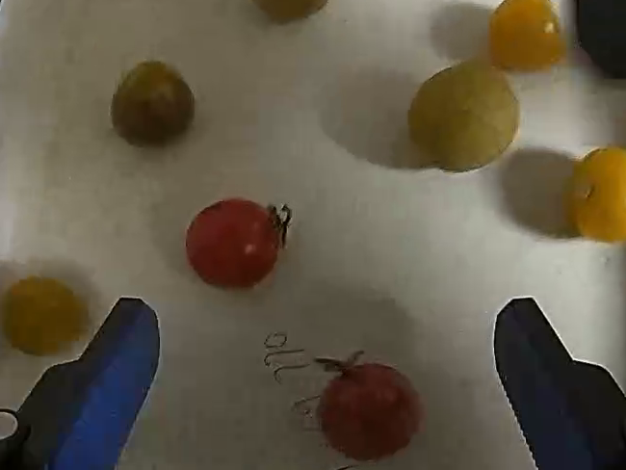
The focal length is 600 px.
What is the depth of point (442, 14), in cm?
16.7
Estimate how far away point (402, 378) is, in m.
0.129
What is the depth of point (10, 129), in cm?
15.7
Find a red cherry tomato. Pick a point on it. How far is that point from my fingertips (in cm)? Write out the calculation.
Where the fingertips would meet: at (324, 305), depth ≈ 13.1 cm
Red cherry tomato: at (236, 239), depth ≈ 13.3 cm
Ahead = object depth − fingertip depth = 13.3 − 13.1 = 0.2 cm
Right of the fingertips ≈ -2.0 cm
Down from the fingertips ≈ -1.5 cm
Distance = √(ahead² + right² + down²) = √(0.2² + (-2.0)² + (-1.5)²) = 2.5 cm
